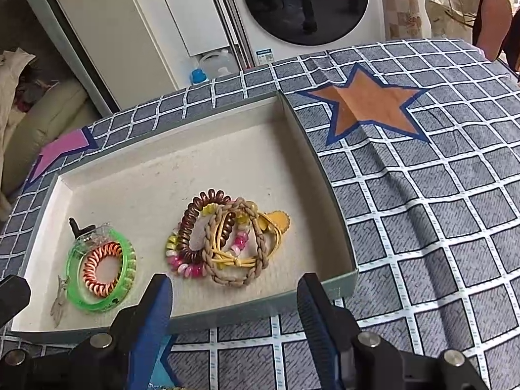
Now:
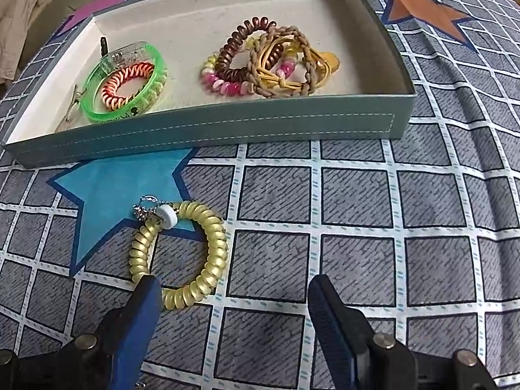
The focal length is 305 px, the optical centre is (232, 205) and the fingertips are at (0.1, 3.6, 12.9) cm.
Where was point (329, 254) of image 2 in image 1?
out of view
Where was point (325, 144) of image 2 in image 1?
[283, 317]
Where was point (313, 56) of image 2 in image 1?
[263, 223]
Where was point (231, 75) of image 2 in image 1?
[192, 257]
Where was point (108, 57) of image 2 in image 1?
[80, 241]
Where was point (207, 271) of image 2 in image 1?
out of view
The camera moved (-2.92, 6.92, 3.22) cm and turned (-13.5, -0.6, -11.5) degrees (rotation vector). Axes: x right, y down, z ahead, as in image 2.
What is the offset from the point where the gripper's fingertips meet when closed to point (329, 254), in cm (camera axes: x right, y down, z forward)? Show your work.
In image 1: out of view, so can't triangulate
Depth ≈ 13.9 cm
Right of the camera ≈ 4.6 cm
Down from the camera ≈ 2.3 cm
From the fingertips = (right, down, depth) − fingertips = (4.6, 2.3, 13.9) − (0.1, 3.6, 12.9) = (4.5, -1.3, 1.0) cm
Would closing now pinch that exact spot? maybe
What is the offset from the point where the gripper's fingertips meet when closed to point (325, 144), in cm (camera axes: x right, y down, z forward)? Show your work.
In image 1: (283, 317)
Lens distortion: too large to triangulate
Depth ≈ 17.0 cm
Right of the camera ≈ 5.4 cm
Down from the camera ≈ -3.6 cm
From the fingertips = (right, down, depth) − fingertips = (5.4, -3.6, 17.0) − (0.1, 3.6, 12.9) = (5.3, -7.2, 4.1) cm
Would closing now pinch that exact spot? no
